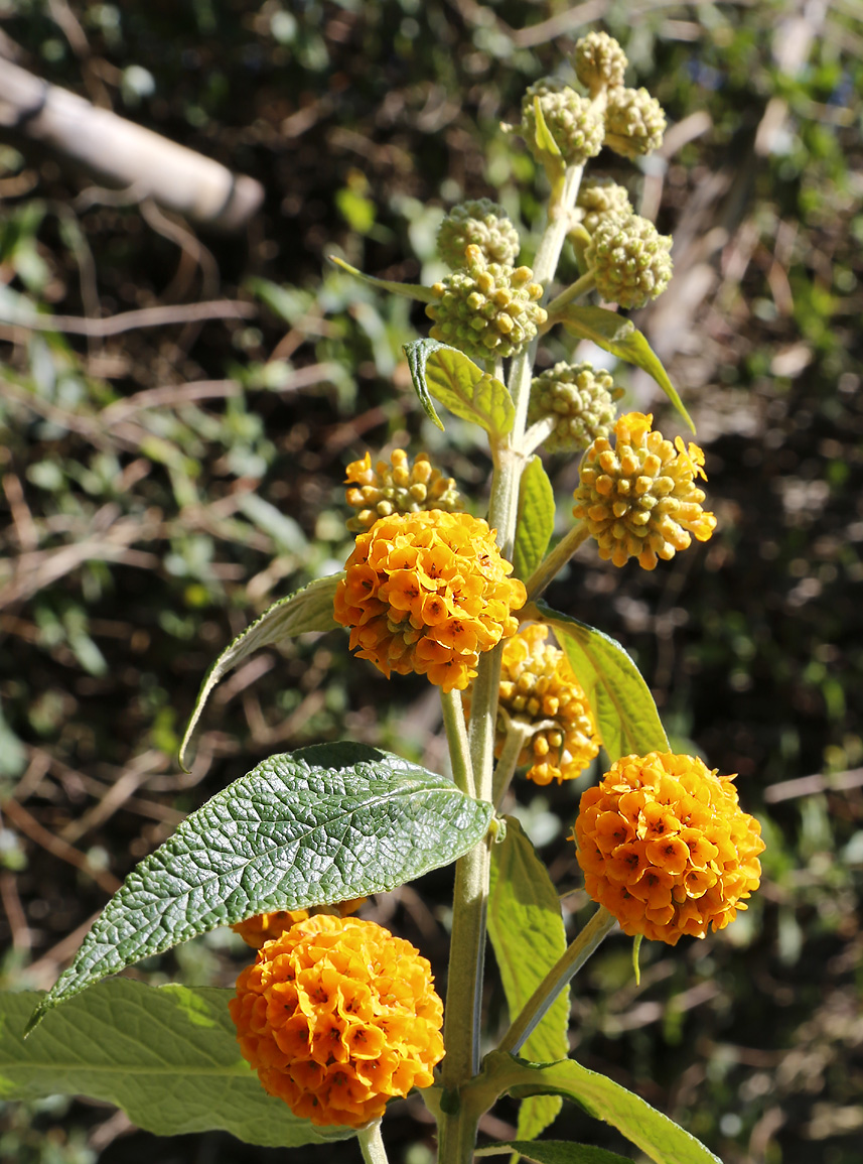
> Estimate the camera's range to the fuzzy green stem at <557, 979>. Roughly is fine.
0.19 metres
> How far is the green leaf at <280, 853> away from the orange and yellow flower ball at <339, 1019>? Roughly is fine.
0.02 metres
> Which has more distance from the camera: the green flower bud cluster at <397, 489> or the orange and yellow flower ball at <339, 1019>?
the green flower bud cluster
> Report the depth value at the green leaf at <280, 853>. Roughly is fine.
0.18 metres
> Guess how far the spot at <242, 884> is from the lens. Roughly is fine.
0.17 metres
